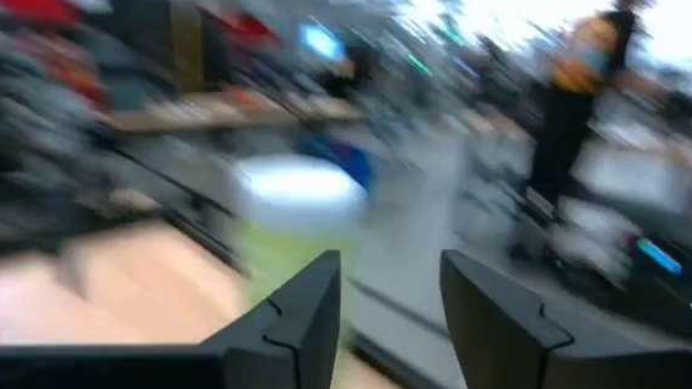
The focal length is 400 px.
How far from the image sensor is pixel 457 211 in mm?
2753

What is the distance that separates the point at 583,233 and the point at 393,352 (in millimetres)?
2413

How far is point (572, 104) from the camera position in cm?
184.8

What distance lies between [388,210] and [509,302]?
9.927 ft

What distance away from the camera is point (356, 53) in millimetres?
4034

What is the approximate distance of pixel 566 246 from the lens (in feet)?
7.84

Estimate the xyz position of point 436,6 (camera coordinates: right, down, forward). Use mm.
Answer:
(856, -1776, 3729)

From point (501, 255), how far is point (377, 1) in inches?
113.17

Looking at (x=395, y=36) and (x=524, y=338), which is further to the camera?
(x=395, y=36)

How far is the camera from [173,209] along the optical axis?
2.436 ft

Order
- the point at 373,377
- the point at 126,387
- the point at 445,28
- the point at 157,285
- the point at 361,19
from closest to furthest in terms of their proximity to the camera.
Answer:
the point at 126,387 → the point at 373,377 → the point at 157,285 → the point at 445,28 → the point at 361,19

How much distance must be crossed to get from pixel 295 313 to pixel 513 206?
2358 mm

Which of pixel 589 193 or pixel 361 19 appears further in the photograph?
pixel 361 19

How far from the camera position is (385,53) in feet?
13.07

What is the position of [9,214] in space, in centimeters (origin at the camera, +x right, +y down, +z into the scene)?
(-24.0, 1.4, 28.2)

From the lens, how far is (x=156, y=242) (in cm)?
66.0

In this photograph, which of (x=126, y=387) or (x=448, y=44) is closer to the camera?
(x=126, y=387)

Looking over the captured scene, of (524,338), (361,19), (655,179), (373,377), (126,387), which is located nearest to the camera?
(126,387)

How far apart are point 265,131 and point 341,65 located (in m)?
1.05

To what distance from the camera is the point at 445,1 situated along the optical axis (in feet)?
12.02

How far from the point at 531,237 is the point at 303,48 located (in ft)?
9.84

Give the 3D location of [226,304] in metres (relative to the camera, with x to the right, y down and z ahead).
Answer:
(-0.155, 0.143, 0.513)

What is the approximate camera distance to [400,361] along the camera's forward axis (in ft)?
1.35
